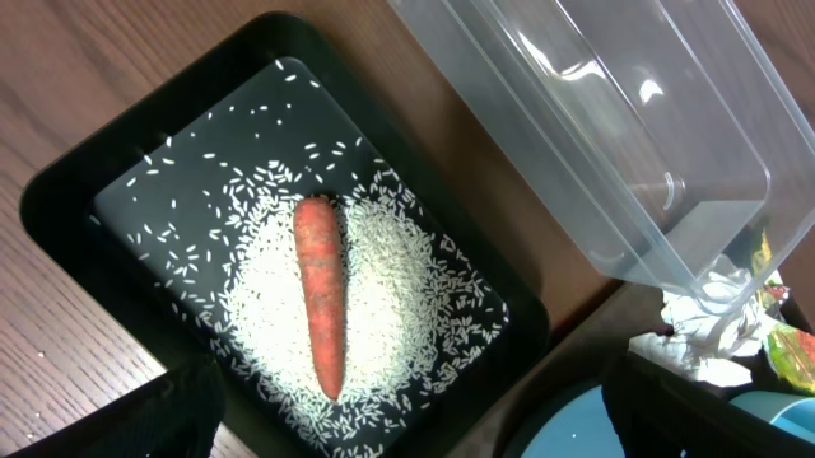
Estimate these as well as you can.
the carrot located at 315,220 left or right of hand: Left
